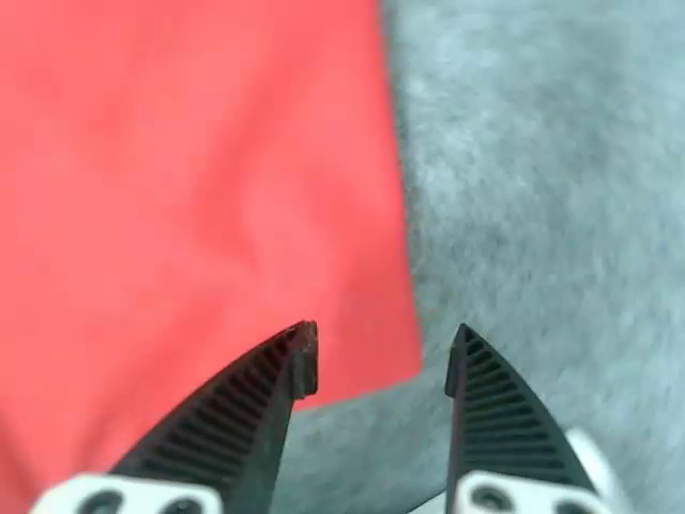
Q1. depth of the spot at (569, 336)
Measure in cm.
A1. 21.2 centimetres from the camera.

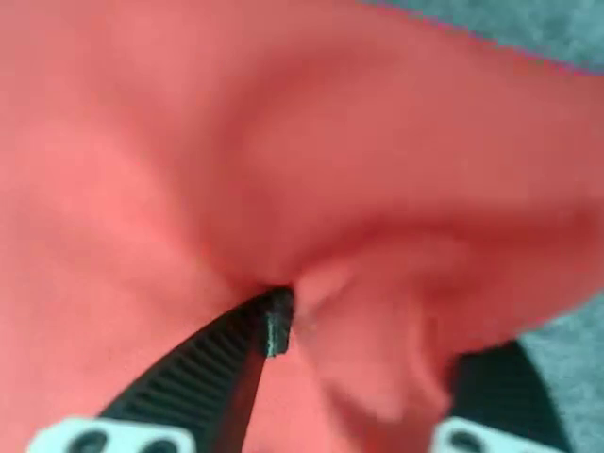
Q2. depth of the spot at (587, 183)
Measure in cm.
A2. 10.3 centimetres from the camera.

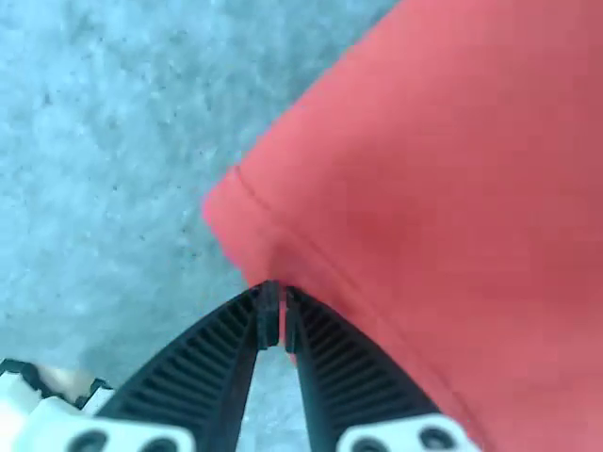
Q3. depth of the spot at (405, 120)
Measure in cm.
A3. 13.9 centimetres from the camera.

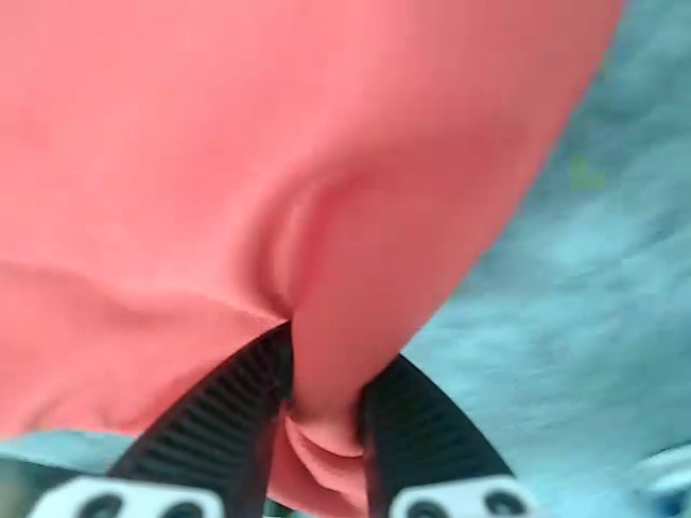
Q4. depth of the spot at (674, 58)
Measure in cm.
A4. 10.0 centimetres from the camera.

